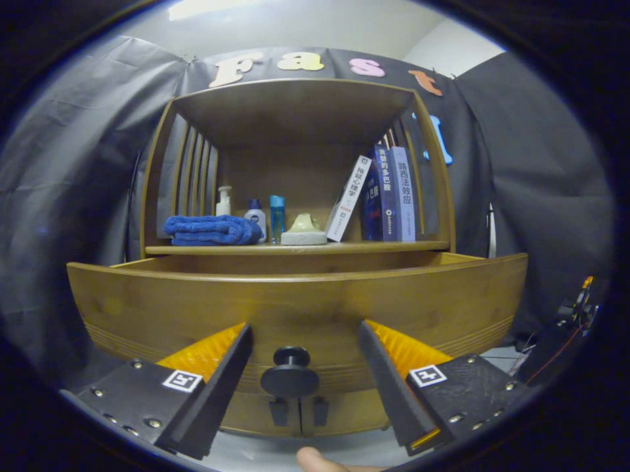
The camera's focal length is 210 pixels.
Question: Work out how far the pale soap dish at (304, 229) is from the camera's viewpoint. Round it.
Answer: 34 centimeters

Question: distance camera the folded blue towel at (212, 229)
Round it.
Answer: 36 centimeters

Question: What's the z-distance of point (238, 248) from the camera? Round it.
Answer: 31 centimeters

